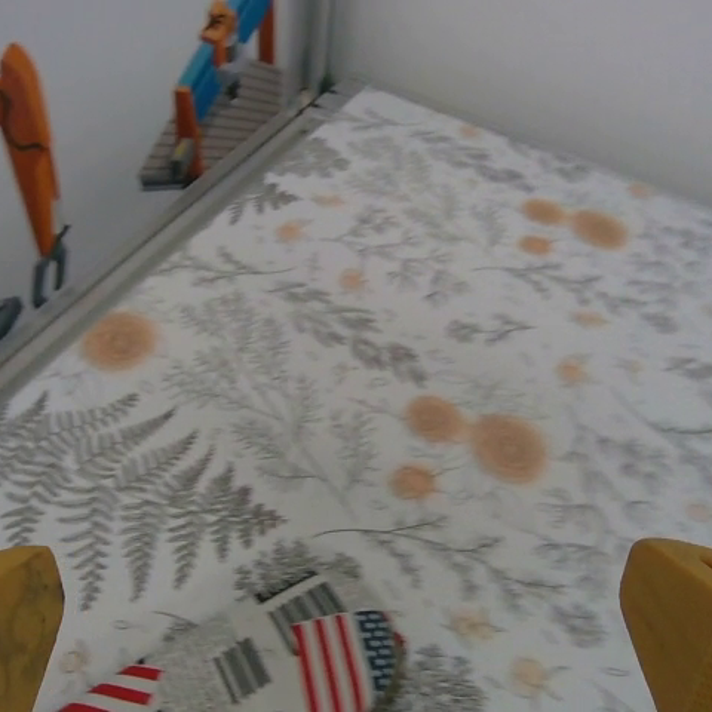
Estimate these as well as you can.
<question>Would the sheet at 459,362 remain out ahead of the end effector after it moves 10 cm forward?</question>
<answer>yes</answer>
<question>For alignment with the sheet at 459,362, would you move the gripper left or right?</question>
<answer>right</answer>
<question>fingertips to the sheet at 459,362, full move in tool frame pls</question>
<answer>7.0 cm to the right / 7.5 cm down / 23.1 cm forward</answer>
